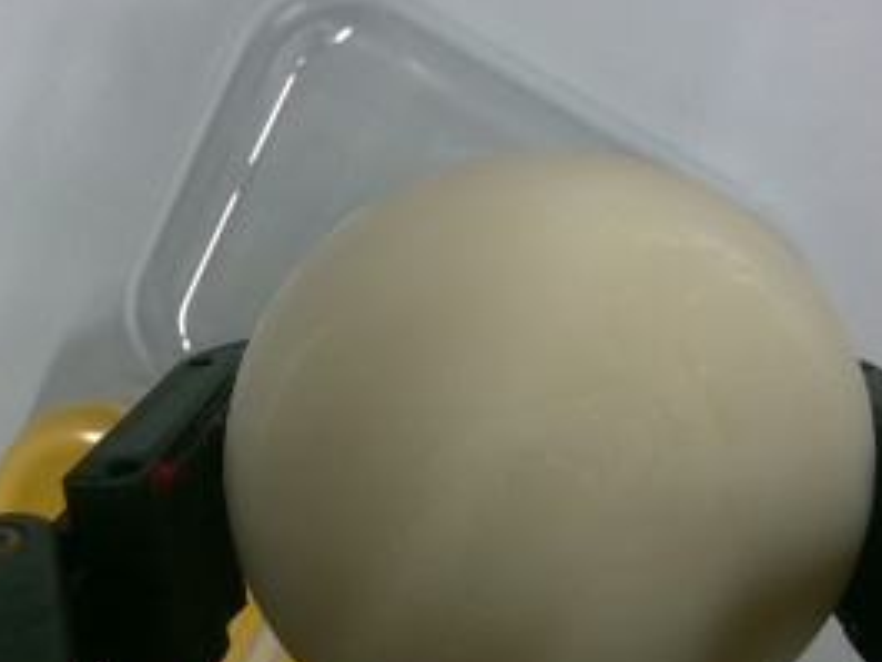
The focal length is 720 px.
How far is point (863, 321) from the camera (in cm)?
16.5
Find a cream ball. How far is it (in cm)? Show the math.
Pixel: (554, 430)
Edges: (227, 457), (870, 457)
Span in pixels = 870 − 227 = 643 px
Real span ≈ 6.8 cm
Depth = focal length × real span / span in pixels = 720 × 6.8 / 643 = 7.6 cm
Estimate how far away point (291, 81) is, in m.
0.16
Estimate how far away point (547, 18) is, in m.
0.16
